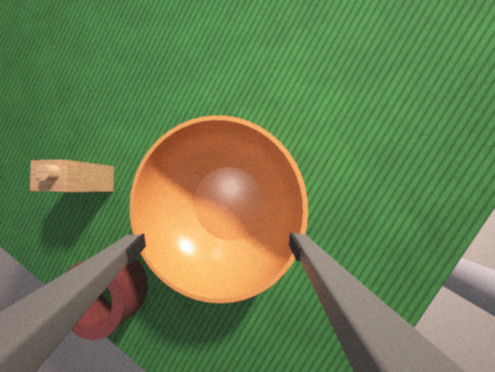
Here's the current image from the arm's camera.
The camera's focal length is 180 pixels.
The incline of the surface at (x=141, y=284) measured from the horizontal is 90°.
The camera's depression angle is 80°.
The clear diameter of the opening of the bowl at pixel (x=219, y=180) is 20.0 centimeters.
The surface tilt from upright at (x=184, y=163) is 43°.
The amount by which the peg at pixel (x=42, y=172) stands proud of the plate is 1.2 centimeters.
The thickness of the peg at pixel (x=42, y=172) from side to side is 2.2 centimeters.
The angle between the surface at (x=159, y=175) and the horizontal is 67°.
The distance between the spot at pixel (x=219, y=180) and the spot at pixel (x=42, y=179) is 22.6 centimeters.
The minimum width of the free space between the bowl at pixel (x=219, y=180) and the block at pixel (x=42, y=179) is 10.3 centimeters.
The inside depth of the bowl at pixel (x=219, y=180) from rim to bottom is 6.9 centimeters.
